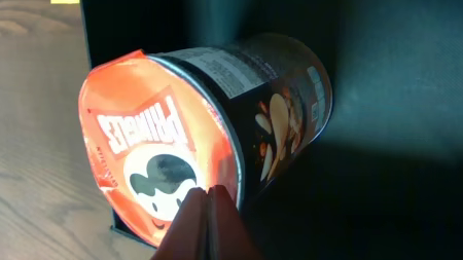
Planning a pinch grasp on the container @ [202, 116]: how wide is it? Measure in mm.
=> 52
